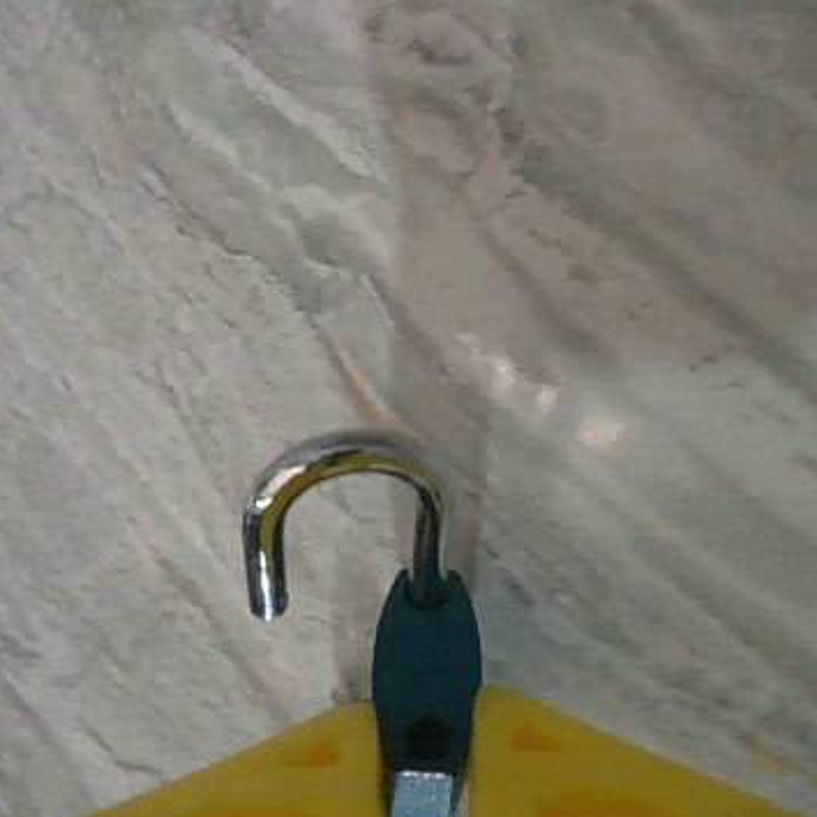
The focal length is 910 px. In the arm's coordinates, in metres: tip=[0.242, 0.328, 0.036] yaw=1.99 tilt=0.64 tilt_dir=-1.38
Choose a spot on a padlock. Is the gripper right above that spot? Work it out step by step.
Padlock: pixel (428, 651)
Going straight down, the gripper lands at: (451, 722)
Offset right in the image: about -0.005 m
Offset up in the image: about 0.006 m
Image right, in the arm's axes = (cos(yaw), sin(yaw)) = (cos(1.99), sin(1.99)) = (-0.407, 0.913)
Image up, in the arm's axes = (-sin(yaw), cos(yaw)) = (-0.913, -0.407)
Move = offset right * image right + offset up * image up = -0.005 * (-0.407, 0.913) + 0.006 * (-0.913, -0.407) = (-0.003, -0.007) m
Goal = tip + move = (0.242, 0.328) + (-0.003, -0.007) = (0.239, 0.321) m
Length of the move = sqrt((-0.003)^2 + (-0.007)^2) = 0.008 m
Lined up (within 0.02 m)? 0.008 < 0.02, so yes
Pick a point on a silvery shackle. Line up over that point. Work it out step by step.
Silvery shackle: pixel (345, 460)
Going straight down, the gripper lands at: (451, 722)
Offset right in the image: about -0.019 m
Offset up in the image: about 0.024 m
Image right, in the arm's axes = (cos(yaw), sin(yaw)) = (cos(1.99), sin(1.99)) = (-0.407, 0.913)
Image up, in the arm's axes = (-sin(yaw), cos(yaw)) = (-0.913, -0.407)
Move = offset right * image right + offset up * image up = -0.019 * (-0.407, 0.913) + 0.024 * (-0.913, -0.407) = (-0.014, -0.027) m
Goal = tip + move = (0.242, 0.328) + (-0.014, -0.027) = (0.228, 0.301) m
Length of the move = sqrt((-0.014)^2 + (-0.027)^2) = 0.030 m
Lined up before moving (within 0.02 m)? 0.030 >= 0.02, so no
